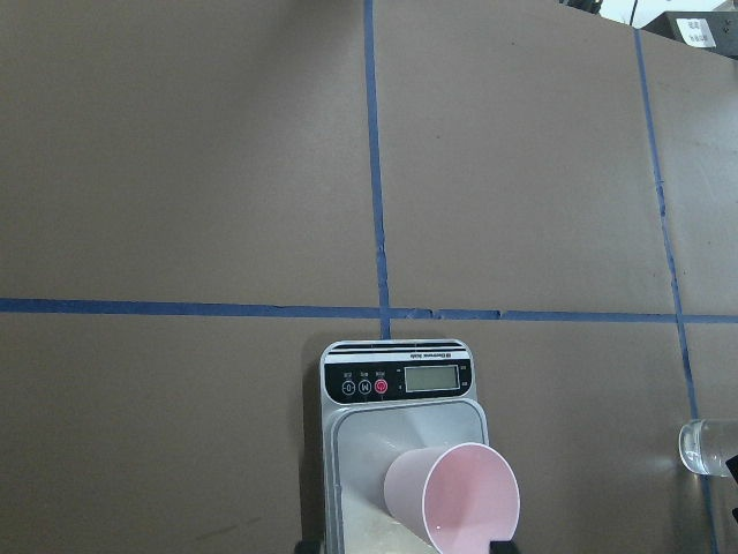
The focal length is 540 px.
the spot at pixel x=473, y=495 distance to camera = 402 millimetres
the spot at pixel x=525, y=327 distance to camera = 551 millimetres
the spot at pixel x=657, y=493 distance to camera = 575 millimetres
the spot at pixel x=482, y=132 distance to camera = 582 millimetres
